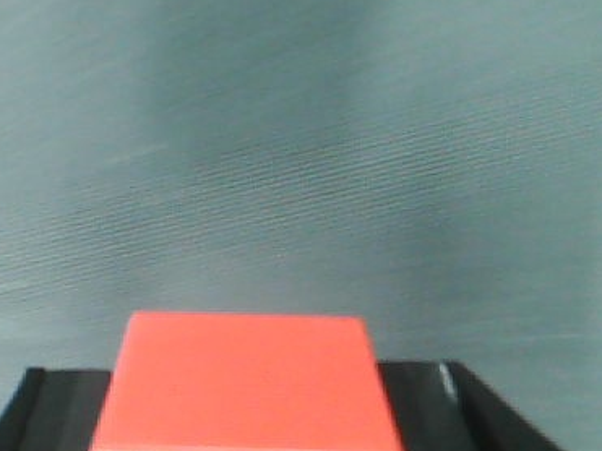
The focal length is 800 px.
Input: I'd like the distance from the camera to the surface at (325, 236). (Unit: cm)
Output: That's 19.4 cm.
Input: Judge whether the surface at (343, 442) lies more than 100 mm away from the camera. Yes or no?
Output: No.
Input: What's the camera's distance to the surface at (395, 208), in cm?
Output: Approximately 19.3 cm.
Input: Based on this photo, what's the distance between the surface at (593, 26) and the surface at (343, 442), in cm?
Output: About 13.9 cm apart.
